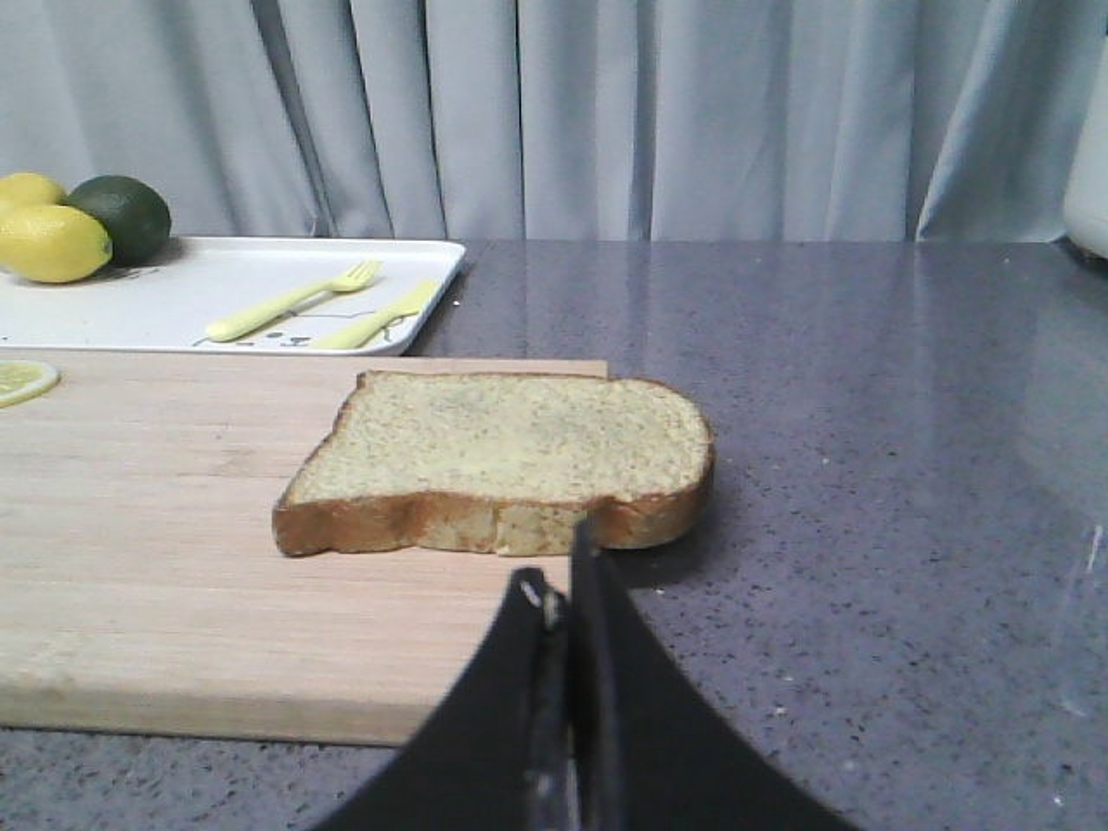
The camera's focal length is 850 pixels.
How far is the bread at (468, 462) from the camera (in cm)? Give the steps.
Physical size ≈ 14.0 cm
Edge pixels: (303, 464), (713, 461)
Apparent size = √((713 - 303)² + (464 - 461)²) = 410 px
Depth = focal length · physical size / apparent size = 850 · 14.0 / 410 = 29.0 cm
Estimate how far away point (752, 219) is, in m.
0.737
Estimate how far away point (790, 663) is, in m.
0.247
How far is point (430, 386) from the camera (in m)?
0.355
